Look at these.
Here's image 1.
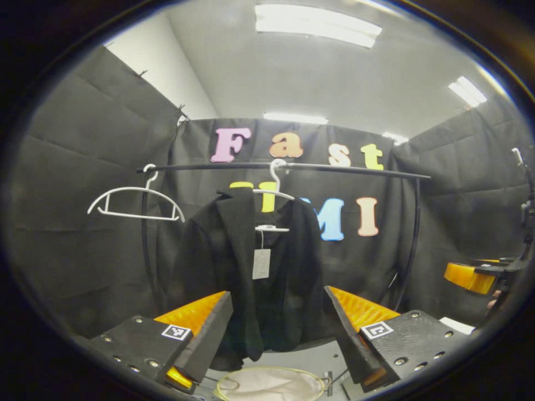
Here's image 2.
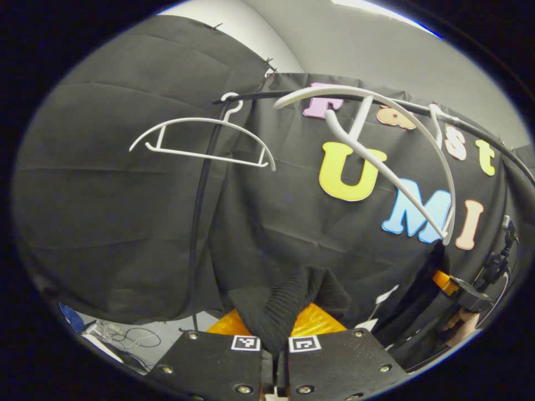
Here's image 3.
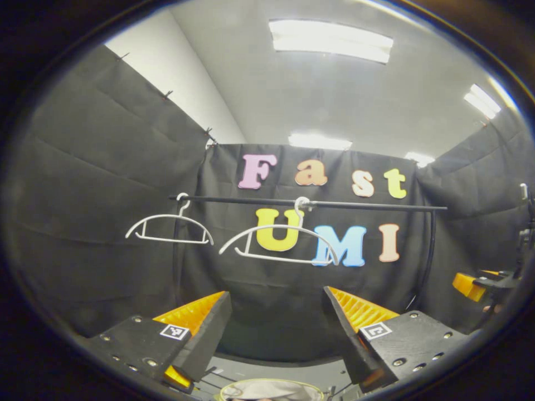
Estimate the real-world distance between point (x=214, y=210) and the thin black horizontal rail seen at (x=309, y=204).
856 mm

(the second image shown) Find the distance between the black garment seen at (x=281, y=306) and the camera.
83 mm

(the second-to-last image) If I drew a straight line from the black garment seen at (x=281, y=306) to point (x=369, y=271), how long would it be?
736 mm

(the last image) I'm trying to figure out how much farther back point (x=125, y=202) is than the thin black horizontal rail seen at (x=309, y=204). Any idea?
222 mm

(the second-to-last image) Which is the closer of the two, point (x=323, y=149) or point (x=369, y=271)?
point (x=369, y=271)

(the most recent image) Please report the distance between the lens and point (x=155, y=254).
904 mm

